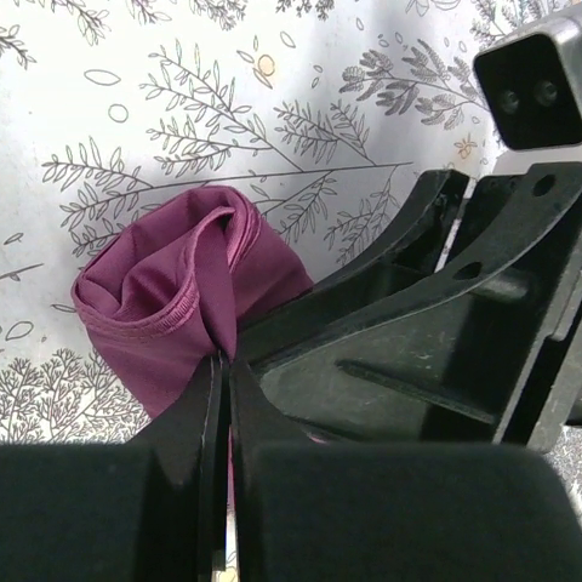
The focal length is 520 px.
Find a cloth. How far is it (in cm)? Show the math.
Location: (198, 267)
Edges: (102, 355), (265, 222)
Apparent size = sqrt((265 - 102)^2 + (355 - 222)^2) = 210 px
Actual size: about 6.5 cm
Distance = focal length * actual size / apparent size = 520 * 6.5 / 210 = 16.1 cm
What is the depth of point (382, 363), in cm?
15.3
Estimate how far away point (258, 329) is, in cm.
16.4
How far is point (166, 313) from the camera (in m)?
0.14
